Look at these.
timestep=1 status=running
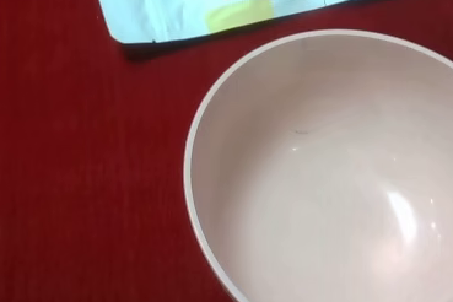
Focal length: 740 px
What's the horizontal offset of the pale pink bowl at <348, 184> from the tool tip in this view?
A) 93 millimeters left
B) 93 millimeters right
B
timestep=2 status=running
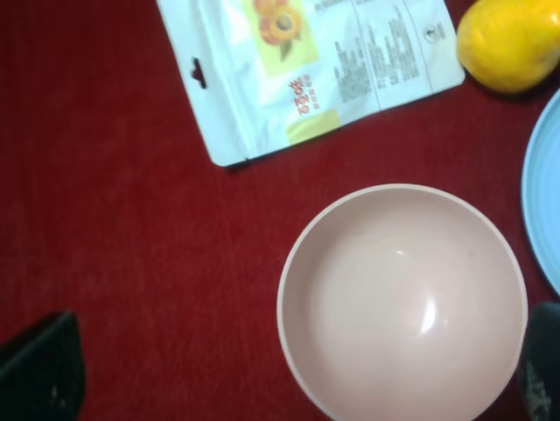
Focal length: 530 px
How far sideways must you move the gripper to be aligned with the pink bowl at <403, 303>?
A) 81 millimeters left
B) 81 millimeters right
B
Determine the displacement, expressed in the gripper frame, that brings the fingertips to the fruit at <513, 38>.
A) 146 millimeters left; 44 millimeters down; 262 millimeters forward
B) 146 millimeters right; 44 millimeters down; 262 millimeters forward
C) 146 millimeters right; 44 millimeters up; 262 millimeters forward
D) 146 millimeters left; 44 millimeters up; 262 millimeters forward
C
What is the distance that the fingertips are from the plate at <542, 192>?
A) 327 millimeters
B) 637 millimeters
A
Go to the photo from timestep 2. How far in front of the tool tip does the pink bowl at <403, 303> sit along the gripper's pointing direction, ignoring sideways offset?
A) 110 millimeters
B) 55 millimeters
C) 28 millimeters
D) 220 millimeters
D
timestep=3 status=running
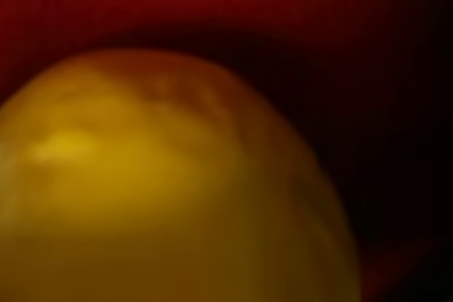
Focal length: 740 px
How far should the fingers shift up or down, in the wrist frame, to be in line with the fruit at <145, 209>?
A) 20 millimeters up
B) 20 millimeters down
A
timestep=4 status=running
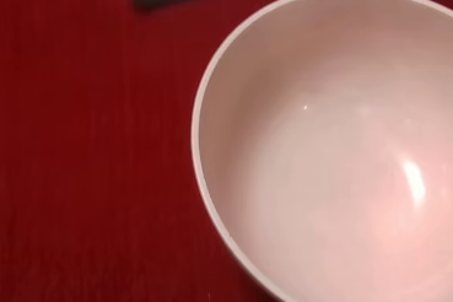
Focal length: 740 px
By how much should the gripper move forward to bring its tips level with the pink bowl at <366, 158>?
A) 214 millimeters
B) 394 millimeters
A
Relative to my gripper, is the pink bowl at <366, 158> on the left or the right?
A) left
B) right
B
